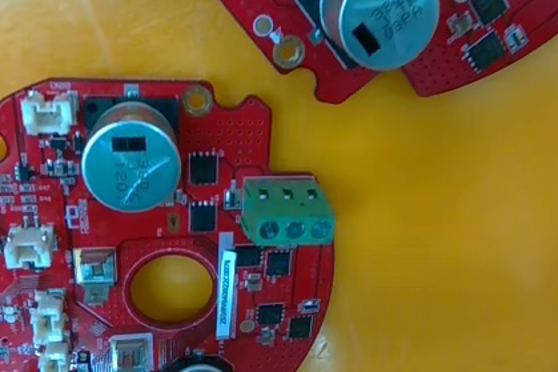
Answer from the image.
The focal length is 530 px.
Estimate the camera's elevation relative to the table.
105 mm
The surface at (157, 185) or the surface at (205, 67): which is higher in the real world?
the surface at (157, 185)
